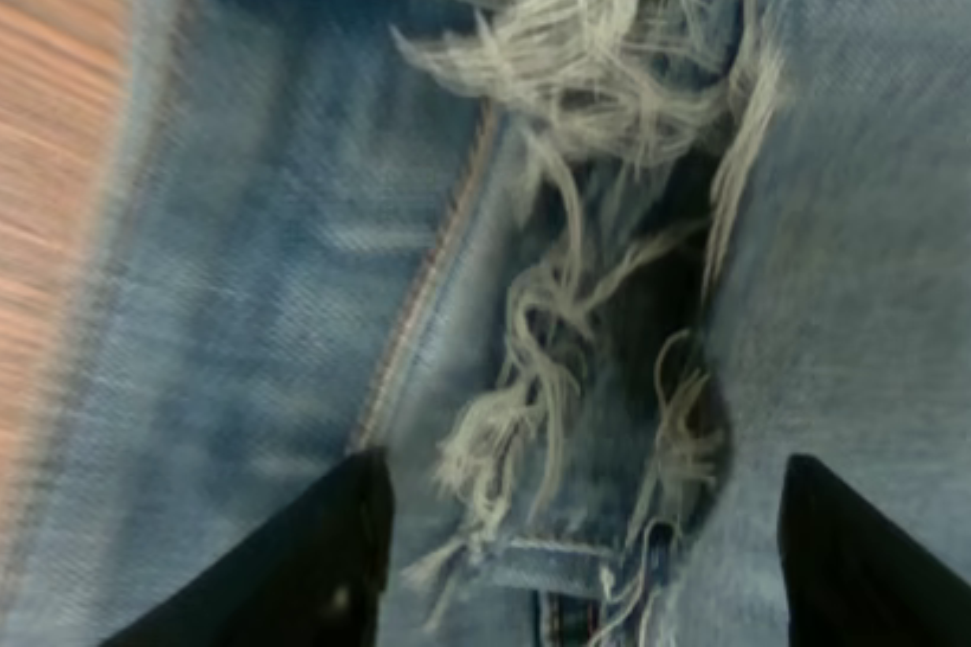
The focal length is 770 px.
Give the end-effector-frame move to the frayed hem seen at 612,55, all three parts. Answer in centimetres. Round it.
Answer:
right 0, up 4 and forward 4
